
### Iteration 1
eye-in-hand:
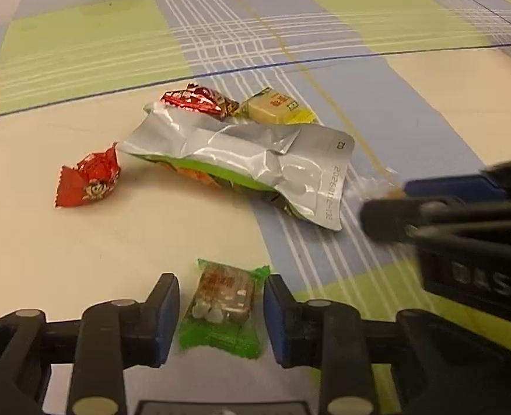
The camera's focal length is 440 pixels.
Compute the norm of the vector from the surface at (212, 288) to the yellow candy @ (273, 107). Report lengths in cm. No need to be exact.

13


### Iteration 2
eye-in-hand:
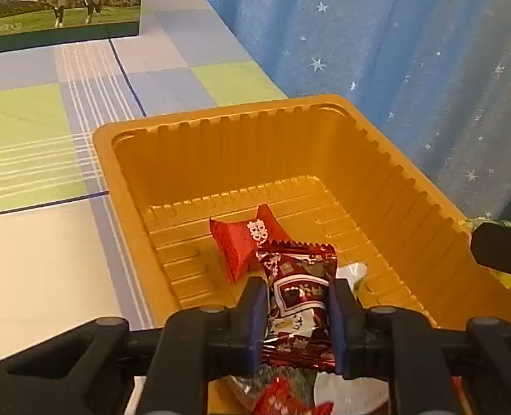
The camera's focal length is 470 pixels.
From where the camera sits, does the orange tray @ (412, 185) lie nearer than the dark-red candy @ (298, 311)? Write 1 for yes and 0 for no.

0

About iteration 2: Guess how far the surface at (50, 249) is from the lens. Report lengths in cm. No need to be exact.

31

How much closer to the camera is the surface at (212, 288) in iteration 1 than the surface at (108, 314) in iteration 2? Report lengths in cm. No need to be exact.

13

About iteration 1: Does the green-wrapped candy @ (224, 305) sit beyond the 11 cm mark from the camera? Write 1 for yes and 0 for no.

1

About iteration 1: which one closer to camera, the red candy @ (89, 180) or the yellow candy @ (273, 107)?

red candy

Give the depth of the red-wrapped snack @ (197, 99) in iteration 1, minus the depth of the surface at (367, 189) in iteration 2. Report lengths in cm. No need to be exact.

-13

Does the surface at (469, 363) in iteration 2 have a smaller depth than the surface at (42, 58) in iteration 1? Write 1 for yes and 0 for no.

1

